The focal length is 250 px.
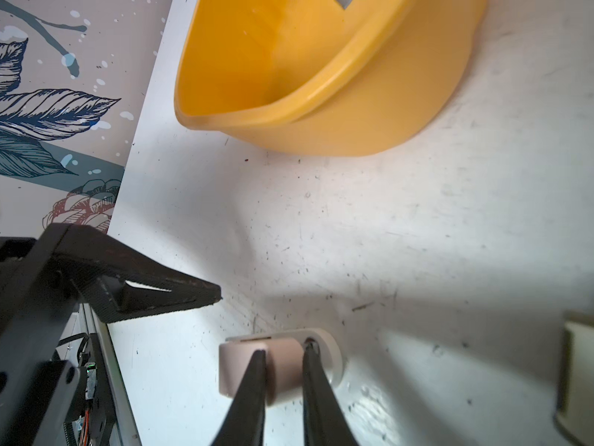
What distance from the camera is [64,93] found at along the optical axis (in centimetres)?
49.7

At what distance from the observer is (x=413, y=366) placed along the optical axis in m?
0.100

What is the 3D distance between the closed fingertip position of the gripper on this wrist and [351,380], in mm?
39

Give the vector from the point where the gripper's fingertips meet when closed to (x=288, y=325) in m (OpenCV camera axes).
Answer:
(0.001, 0.005, 0.047)

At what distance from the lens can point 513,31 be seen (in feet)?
0.311

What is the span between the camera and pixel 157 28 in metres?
0.588

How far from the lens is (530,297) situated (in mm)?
81

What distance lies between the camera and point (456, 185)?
0.323 feet

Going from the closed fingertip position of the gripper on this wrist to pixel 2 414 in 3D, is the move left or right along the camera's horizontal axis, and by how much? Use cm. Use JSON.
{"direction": "left", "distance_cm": 10.4}

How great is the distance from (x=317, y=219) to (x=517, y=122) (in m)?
0.088

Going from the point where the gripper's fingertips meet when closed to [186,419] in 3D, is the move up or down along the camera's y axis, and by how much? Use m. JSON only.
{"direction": "down", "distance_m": 0.095}

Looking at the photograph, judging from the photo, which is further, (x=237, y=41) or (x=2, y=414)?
(x=237, y=41)

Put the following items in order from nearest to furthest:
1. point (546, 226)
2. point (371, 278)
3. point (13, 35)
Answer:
point (546, 226) → point (371, 278) → point (13, 35)

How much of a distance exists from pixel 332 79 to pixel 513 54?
78 mm

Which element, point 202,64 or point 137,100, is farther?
point 137,100

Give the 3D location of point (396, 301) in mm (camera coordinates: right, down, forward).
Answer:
(41, 30, 107)

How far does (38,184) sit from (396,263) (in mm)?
708

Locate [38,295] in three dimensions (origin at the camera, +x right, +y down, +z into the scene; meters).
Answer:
(-0.110, 0.029, 0.100)

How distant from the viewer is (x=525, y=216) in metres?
0.084

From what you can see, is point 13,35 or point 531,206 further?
point 13,35

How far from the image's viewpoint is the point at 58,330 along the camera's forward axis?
116mm

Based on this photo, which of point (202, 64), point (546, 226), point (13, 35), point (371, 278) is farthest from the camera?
point (13, 35)

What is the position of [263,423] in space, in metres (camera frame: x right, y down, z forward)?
(-0.011, 0.061, 0.081)

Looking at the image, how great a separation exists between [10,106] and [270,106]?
26.85 inches

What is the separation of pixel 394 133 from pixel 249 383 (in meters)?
0.096

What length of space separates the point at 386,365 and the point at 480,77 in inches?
4.44

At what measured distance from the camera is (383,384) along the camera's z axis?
0.346 feet
